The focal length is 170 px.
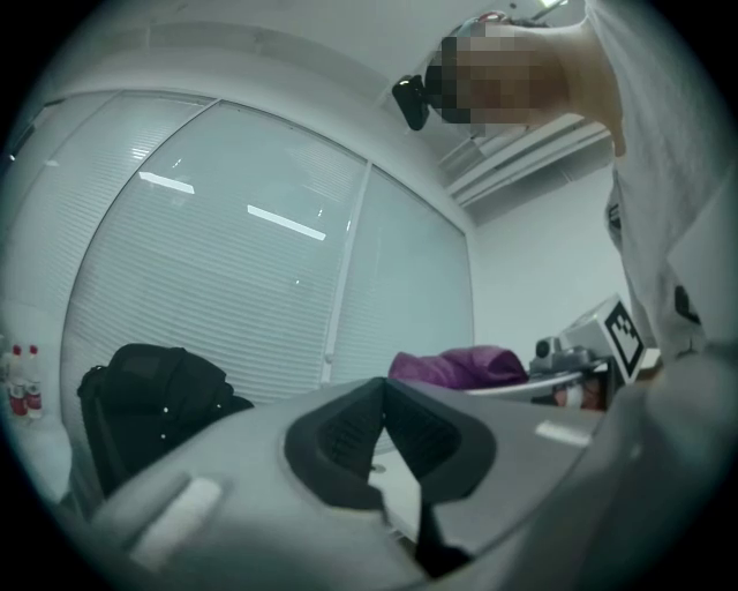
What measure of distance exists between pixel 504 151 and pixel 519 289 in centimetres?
117.1

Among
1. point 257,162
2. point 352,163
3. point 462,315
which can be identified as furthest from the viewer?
point 462,315

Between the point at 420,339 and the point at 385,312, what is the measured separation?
10.58 inches

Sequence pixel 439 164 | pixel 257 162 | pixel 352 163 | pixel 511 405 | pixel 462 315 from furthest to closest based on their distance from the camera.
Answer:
pixel 439 164 > pixel 462 315 > pixel 352 163 > pixel 257 162 > pixel 511 405

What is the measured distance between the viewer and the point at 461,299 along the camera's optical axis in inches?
49.09

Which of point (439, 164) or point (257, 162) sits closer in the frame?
point (257, 162)

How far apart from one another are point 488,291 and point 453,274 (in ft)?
1.501

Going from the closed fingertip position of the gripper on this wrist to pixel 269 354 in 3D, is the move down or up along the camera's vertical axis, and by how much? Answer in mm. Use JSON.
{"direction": "down", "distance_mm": 164}

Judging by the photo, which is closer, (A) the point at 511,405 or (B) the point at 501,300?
(A) the point at 511,405

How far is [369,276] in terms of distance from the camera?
0.839m

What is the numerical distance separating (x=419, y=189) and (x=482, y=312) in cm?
116.1

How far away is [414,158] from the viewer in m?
1.393

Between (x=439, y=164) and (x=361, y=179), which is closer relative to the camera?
(x=361, y=179)

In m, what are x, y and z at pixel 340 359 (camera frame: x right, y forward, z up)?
(-0.140, 0.672, -0.269)

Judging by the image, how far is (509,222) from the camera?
1.421 metres

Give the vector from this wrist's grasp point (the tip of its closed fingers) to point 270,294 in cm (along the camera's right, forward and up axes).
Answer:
(-39.2, 47.3, 4.7)

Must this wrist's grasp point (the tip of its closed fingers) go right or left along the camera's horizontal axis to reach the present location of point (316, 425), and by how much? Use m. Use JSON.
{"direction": "left", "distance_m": 0.029}

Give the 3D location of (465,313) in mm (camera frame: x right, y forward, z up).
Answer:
(683, 1235, -154)

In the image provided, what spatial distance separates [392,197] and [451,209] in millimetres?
765

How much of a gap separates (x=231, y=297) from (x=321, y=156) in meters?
0.892

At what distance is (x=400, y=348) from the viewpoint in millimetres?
843

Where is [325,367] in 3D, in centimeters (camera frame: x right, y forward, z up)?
(-18.5, 61.0, -27.9)

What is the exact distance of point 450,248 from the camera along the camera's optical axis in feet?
4.352

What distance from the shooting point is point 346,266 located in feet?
2.523

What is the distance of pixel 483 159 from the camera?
124.0cm

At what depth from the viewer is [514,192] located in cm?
142.2

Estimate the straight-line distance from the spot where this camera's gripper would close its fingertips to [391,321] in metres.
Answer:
0.748
